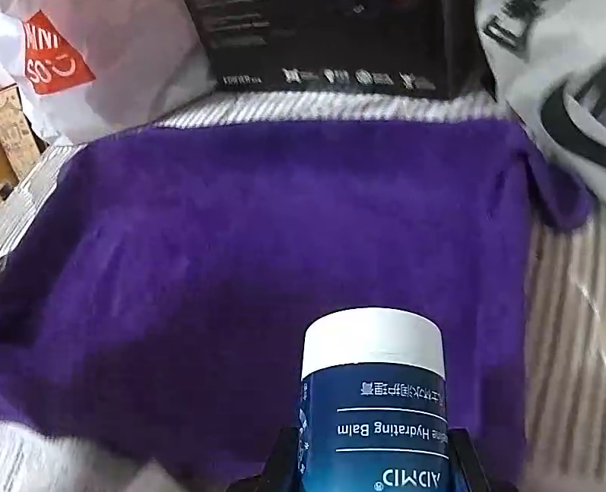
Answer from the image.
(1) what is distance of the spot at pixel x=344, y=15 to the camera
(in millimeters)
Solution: 308 mm
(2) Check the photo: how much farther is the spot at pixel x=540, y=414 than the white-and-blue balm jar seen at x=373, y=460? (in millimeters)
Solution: 90 mm
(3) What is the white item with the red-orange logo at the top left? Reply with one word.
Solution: Bag
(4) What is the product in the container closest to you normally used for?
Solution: Moisturizing skin
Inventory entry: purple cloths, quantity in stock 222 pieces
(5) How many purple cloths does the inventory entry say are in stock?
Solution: The entry lists 222 pieces in stock.
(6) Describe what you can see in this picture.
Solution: A blue container with a white cap is held upside down in front of a purple cloth spread on a striped surface, with white bags and a black box behind it.
